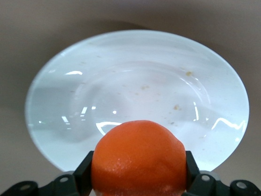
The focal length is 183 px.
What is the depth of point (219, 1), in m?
0.156
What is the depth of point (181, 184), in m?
0.119
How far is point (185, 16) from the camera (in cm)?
16.2
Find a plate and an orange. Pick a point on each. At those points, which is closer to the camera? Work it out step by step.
Plate: pixel (141, 73), depth ≈ 18.2 cm
Orange: pixel (138, 158), depth ≈ 11.6 cm
Comparison: 11.6 < 18.2
Closer to the camera: orange
